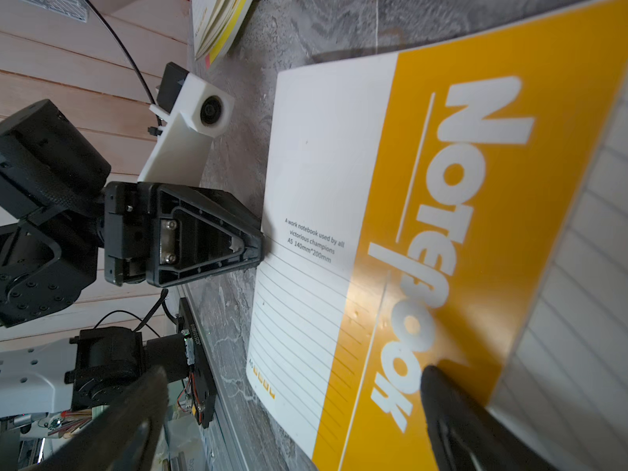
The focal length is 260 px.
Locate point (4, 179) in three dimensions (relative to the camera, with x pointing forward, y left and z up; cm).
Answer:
(16.0, 20.6, 3.5)

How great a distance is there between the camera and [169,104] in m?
0.172

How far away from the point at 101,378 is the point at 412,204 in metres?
0.364

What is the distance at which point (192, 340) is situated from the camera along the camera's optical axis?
0.377 metres

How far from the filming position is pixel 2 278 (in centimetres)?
18.4

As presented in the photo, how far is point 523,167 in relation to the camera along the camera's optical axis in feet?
0.260

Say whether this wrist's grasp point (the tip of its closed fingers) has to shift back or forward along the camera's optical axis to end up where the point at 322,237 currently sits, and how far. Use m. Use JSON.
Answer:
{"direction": "forward", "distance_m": 0.049}

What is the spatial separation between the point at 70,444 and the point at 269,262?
0.137 m

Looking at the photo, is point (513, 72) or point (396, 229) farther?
point (396, 229)

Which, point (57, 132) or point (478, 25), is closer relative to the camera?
point (478, 25)

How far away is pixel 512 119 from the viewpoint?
0.081 metres

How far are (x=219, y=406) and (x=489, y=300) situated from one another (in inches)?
13.31

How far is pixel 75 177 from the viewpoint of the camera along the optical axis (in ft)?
0.593

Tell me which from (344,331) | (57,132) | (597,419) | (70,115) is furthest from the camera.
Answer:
(70,115)

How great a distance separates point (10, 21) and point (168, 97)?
0.460 metres

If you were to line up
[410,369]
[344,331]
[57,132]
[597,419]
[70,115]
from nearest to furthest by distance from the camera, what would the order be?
[597,419] → [410,369] → [344,331] → [57,132] → [70,115]

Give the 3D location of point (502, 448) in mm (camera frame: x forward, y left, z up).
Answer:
(65, -44, -46)

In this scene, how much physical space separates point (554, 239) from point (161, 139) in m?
0.200

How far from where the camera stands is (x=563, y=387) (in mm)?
75

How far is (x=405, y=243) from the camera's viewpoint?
105mm

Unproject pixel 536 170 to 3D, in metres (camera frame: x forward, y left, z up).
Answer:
(0.077, -0.061, 0.017)

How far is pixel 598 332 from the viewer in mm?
70

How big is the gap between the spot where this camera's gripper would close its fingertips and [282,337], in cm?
8.9

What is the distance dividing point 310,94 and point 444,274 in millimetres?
114

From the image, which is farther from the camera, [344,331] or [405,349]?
[344,331]

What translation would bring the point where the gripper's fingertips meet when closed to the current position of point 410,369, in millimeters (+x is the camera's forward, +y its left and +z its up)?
(10, -43, 1)

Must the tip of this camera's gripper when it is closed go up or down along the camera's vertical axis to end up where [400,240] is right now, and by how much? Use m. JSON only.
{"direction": "up", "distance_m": 0.048}
